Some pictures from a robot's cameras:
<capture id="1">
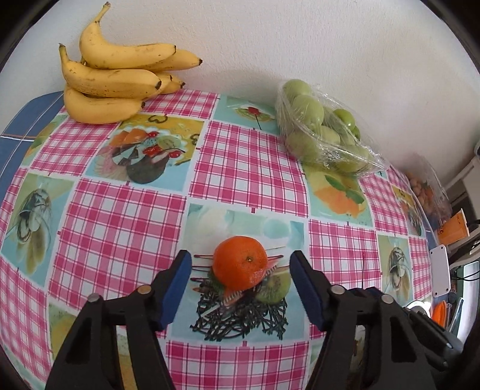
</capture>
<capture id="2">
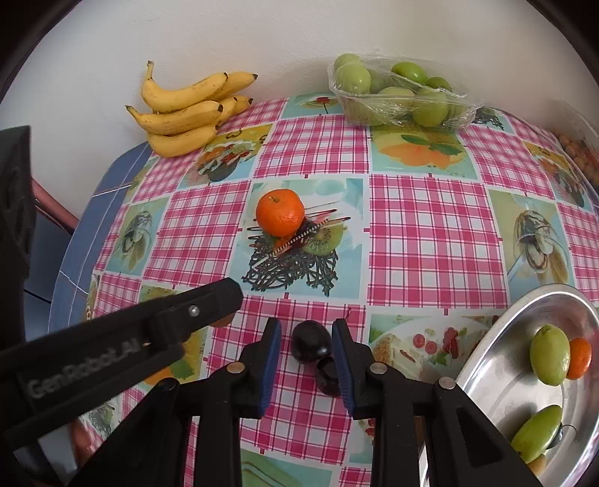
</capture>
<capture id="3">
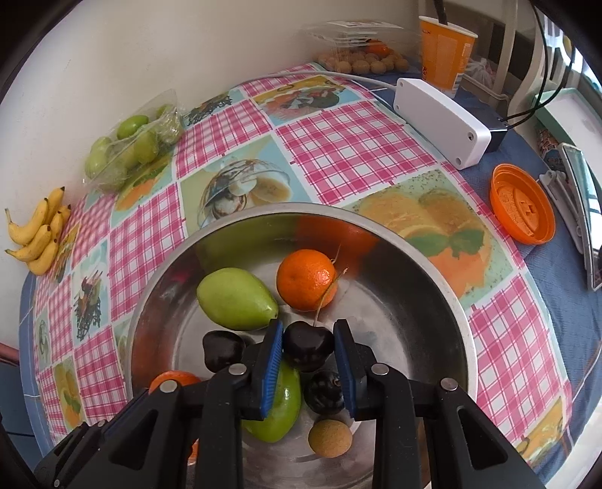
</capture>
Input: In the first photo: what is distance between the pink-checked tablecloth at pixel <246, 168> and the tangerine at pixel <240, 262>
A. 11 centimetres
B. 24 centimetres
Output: A. 11 centimetres
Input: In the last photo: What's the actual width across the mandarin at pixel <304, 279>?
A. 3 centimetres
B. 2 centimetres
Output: A. 3 centimetres
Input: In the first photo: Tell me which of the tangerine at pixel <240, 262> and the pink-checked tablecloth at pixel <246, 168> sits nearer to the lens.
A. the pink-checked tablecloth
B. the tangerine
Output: B. the tangerine
